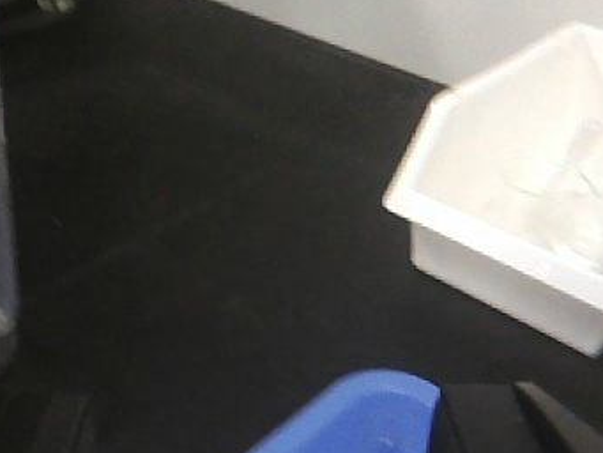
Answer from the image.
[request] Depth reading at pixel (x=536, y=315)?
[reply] Depth: 54.1 centimetres.
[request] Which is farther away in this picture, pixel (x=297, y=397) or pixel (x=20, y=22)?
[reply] pixel (x=20, y=22)
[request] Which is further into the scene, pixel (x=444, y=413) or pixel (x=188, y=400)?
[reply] Pixel (x=188, y=400) is further away.
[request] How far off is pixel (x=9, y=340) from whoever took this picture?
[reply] That's 50.3 centimetres.
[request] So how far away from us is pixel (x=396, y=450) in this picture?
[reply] Approximately 46.3 centimetres.
